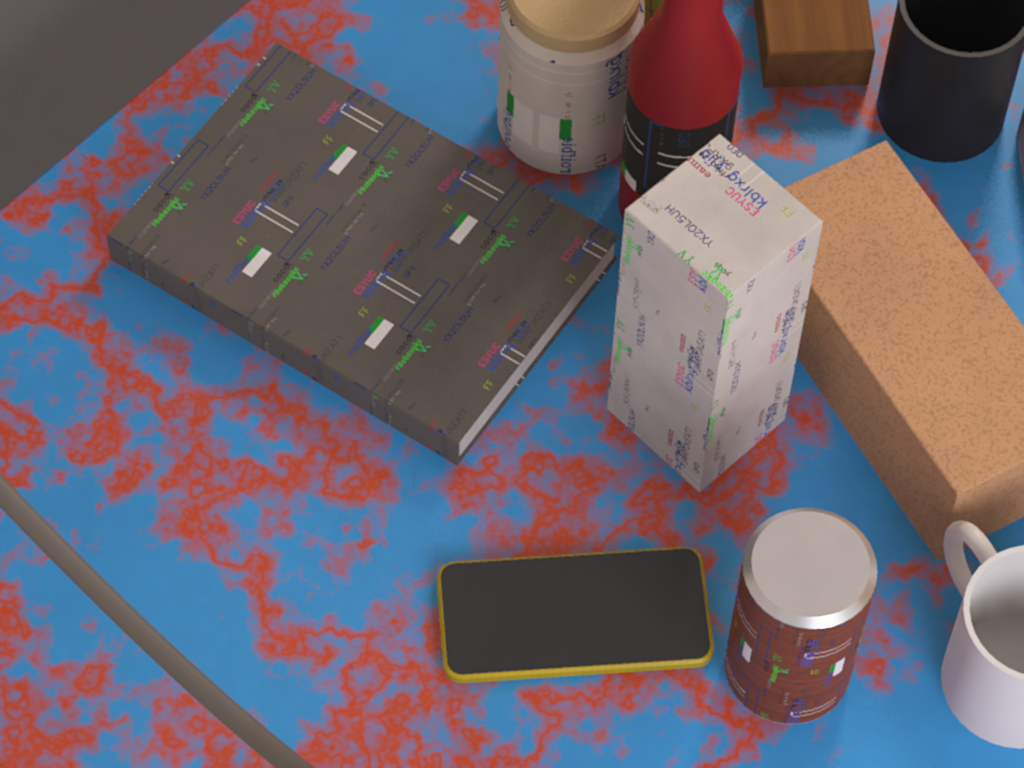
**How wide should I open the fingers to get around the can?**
0.2ft

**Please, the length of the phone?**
0.5ft

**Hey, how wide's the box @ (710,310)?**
0.3ft

